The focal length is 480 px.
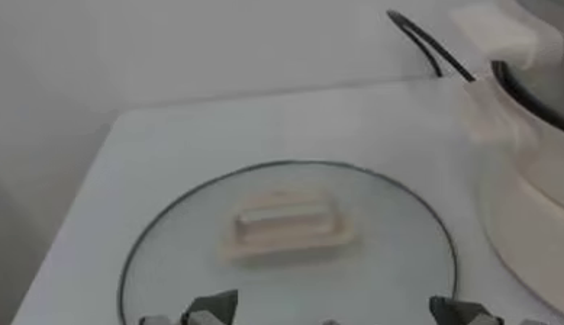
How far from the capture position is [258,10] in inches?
23.33

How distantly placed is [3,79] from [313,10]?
39.8 centimetres

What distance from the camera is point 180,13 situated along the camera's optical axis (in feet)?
1.943

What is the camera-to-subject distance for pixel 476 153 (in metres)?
0.493

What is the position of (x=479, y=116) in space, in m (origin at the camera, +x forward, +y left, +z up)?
(0.317, -0.134, 0.031)

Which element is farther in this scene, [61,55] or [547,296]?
[61,55]

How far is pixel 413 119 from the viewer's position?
0.560 metres

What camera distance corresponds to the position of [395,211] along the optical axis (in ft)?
1.406

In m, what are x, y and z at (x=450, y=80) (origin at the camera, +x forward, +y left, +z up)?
(0.633, -0.226, 0.109)

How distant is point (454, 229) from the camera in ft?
1.321

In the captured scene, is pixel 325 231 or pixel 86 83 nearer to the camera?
pixel 325 231

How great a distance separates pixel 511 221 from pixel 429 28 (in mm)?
349

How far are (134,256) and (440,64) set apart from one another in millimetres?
460

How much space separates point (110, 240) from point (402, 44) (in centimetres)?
42.5

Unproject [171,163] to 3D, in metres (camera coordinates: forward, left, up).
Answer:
(0.534, 0.120, -0.001)

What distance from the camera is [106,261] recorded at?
1.374ft

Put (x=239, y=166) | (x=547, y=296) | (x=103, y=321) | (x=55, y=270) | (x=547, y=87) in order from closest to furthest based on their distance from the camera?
(x=547, y=87) < (x=547, y=296) < (x=103, y=321) < (x=55, y=270) < (x=239, y=166)

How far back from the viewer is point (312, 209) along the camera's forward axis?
0.366 m

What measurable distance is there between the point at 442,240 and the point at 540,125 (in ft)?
0.466

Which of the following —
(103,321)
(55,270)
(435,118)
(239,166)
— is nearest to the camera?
(103,321)

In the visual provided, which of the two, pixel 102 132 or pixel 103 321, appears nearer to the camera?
pixel 103 321

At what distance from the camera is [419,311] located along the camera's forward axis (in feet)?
1.102

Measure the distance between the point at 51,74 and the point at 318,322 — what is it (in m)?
0.482
